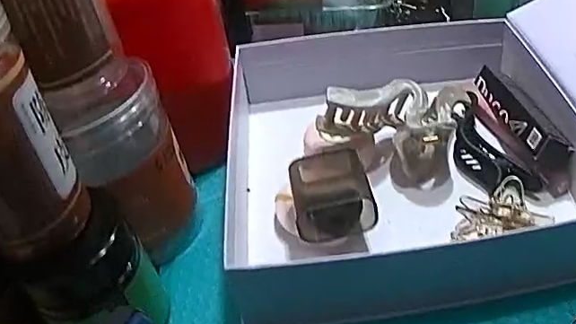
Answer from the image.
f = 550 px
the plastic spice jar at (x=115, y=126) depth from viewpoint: 10.9 in
